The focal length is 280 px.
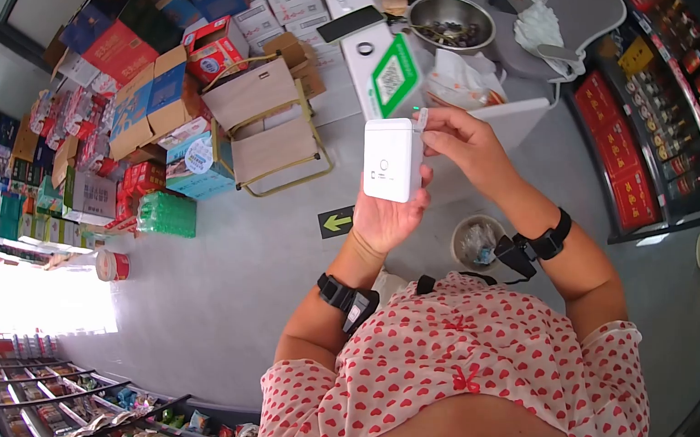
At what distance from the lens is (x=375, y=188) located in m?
0.348

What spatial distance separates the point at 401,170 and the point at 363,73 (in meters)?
0.328

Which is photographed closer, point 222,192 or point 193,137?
point 193,137

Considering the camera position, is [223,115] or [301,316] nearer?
[301,316]

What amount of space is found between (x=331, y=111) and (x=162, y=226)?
1.128 m

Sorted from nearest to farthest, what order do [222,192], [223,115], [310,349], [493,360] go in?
1. [493,360]
2. [310,349]
3. [223,115]
4. [222,192]

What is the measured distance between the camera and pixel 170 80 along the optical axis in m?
0.919

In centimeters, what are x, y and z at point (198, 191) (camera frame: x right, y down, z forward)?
(-85.0, -14.7, 140.8)

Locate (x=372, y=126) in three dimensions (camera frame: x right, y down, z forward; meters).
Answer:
(0.028, -0.115, 0.335)

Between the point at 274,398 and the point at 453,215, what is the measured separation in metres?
1.263

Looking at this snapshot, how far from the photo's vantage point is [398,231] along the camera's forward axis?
36.9cm

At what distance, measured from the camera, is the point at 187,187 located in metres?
1.332

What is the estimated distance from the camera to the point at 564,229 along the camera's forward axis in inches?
10.41

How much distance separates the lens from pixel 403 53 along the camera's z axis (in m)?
0.371

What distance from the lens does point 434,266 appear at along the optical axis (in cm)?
119.9

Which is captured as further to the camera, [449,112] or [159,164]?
[159,164]

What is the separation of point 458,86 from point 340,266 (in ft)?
1.613

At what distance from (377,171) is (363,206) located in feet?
0.194

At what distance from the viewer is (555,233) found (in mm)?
268

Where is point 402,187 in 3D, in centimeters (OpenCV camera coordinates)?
(5.9, -3.5, 31.5)

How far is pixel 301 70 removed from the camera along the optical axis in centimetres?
120.3

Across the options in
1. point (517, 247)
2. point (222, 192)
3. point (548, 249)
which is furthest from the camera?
point (222, 192)

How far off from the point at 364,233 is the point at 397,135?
0.144 meters
